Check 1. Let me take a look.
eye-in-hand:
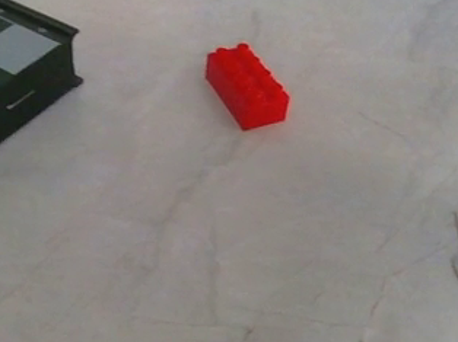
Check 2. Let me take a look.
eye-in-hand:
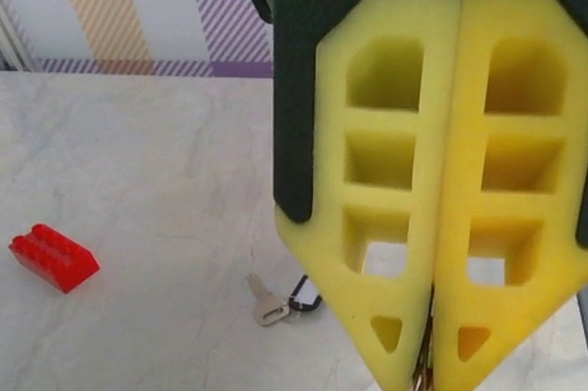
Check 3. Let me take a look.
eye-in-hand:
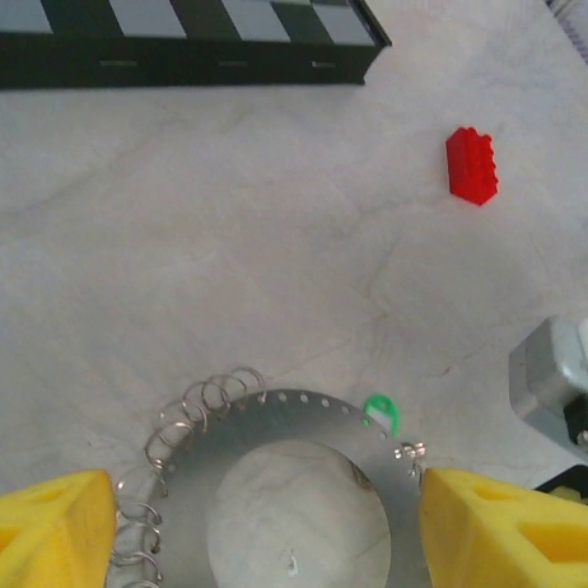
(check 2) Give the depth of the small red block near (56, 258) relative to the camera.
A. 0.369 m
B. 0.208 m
A

